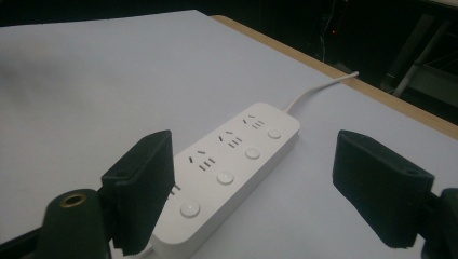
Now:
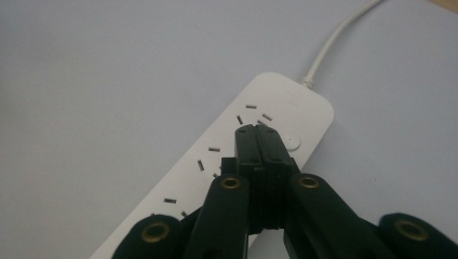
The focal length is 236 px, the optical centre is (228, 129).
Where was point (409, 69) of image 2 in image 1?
[347, 120]
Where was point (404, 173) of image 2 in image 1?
hidden
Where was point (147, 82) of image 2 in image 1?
[179, 104]
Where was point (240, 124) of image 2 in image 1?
[244, 123]
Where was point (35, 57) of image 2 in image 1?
[101, 80]
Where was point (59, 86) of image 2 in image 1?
[117, 98]
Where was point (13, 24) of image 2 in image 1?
[87, 61]
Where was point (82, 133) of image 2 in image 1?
[132, 124]
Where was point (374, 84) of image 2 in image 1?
[325, 125]
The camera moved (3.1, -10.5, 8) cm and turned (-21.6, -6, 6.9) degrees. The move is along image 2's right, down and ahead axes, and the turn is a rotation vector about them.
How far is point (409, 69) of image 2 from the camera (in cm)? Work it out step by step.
In image 1: (347, 120)
Lens distortion: small
Without the rotation = (347, 120) rotated by (21.6, 6, -6.9) degrees = (387, 2)
Disparity in y = 2 - 69 = -67 px
Pixels from centre = 2 - 129 = -127 px
Depth = (focal length × move down - pixels from centre × move ahead) / disparity = (236 × (-10.5) - (-127) × 8) / (-67) = (-2478 - (-1016)) / (-67) = -1462 / (-67) = 21.8 cm
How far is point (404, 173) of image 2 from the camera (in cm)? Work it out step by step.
In image 1: hidden, so can't triangulate
Depth ≈ 17.8 cm
